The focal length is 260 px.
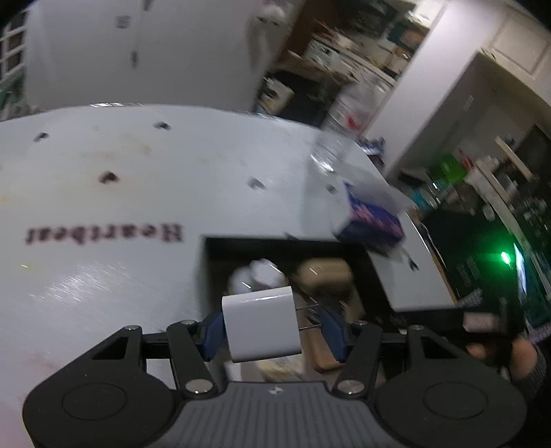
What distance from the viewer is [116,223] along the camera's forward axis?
265 millimetres

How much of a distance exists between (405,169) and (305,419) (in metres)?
1.867

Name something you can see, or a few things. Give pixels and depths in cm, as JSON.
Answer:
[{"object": "white charger", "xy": [261, 326], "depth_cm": 12.8}]

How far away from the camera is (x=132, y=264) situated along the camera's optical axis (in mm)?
248

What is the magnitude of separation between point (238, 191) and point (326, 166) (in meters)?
0.213

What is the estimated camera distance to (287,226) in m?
0.363

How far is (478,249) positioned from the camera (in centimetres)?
110.0

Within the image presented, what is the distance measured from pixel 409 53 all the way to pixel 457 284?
5.619 feet

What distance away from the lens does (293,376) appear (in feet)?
0.743

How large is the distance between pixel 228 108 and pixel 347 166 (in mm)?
755

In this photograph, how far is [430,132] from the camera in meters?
1.305

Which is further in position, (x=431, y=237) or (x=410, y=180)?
(x=410, y=180)

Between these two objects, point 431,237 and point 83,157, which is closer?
point 83,157

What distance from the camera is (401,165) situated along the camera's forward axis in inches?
60.86

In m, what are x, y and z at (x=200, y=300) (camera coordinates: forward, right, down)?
(0.256, -0.077, 0.050)

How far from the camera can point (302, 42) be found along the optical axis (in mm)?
2242

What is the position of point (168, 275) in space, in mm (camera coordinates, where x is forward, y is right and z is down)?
(258, -113, 25)

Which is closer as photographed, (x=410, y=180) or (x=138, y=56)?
(x=138, y=56)
